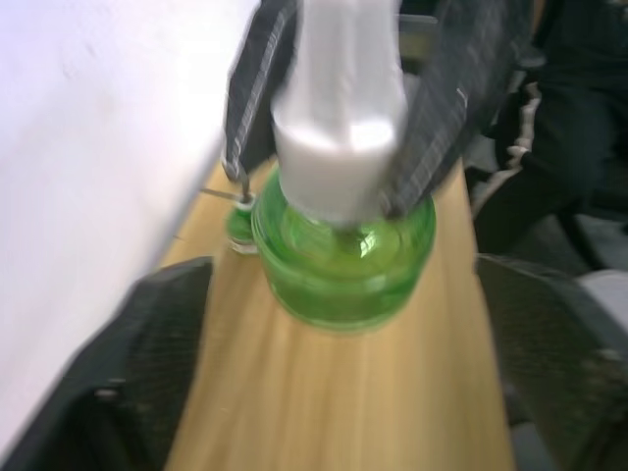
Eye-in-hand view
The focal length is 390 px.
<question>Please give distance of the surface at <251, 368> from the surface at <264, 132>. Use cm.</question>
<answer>24.4 cm</answer>
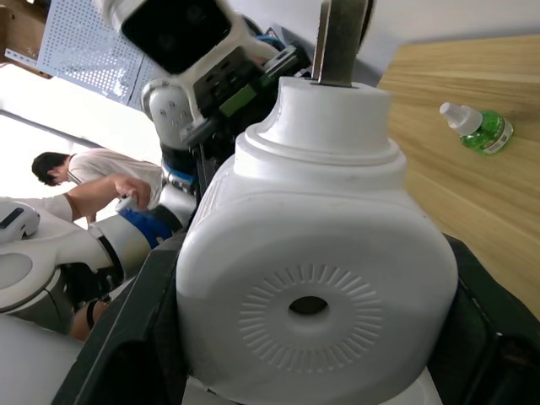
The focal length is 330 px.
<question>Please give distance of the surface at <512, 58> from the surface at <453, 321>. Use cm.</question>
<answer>43.4 cm</answer>
